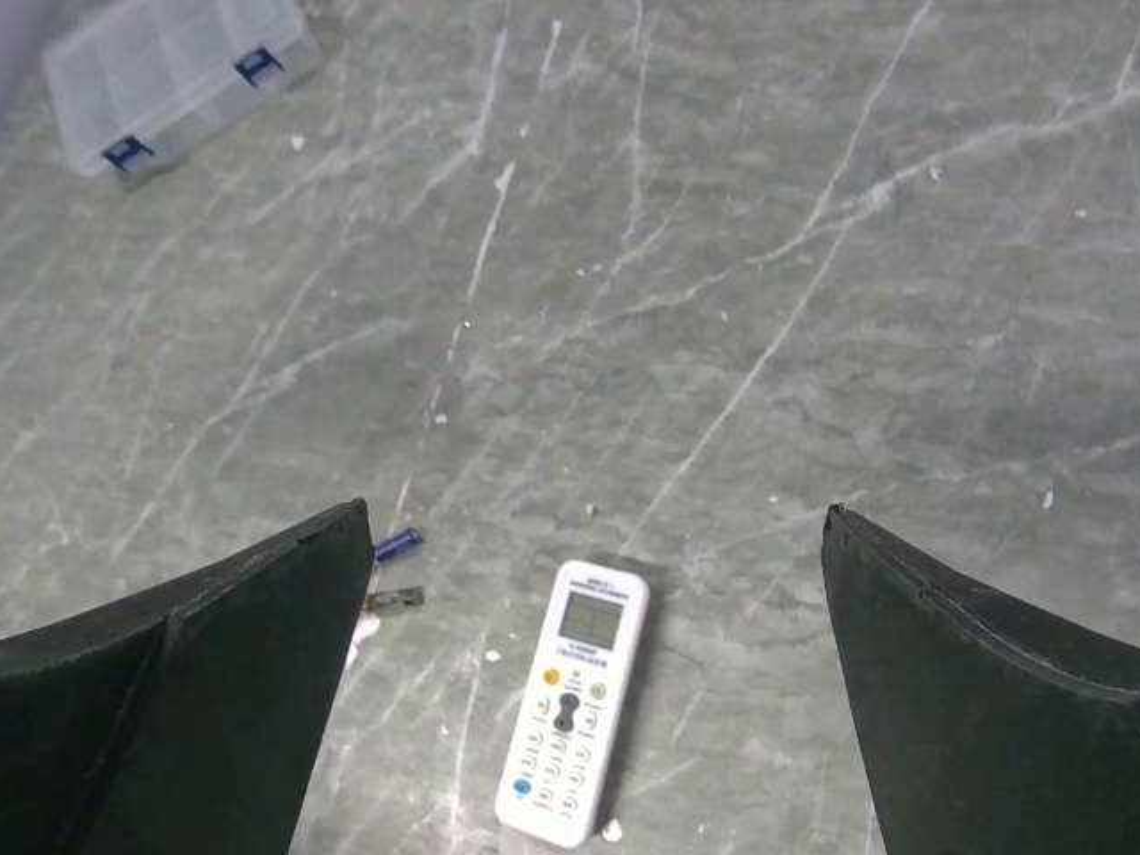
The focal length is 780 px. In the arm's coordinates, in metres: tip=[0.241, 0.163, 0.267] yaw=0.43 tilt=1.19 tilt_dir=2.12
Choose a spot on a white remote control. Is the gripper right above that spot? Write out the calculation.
White remote control: at (599, 597)
Going straight down, the gripper lands at: (762, 608)
Offset right in the image ≈ -0.078 m
Offset up in the image ≈ 0.006 m
Image right, in the arm's axes = (cos(yaw), sin(yaw)) = (cos(0.43), sin(0.43)) = (0.909, 0.417)
Image up, in the arm's axes = (-sin(yaw), cos(yaw)) = (-0.417, 0.909)
Move = offset right × image right + offset up × image up = -0.078 × (0.909, 0.417) + 0.006 × (-0.417, 0.909) = (-0.073, -0.027) m
New position = tip + move = (0.241, 0.163) + (-0.073, -0.027) = (0.168, 0.136) m
Distance to move = √((-0.073)² + (-0.027)²) = 0.078 m
Lined up (within 0.02 m)? 0.078 ≥ 0.02, so no
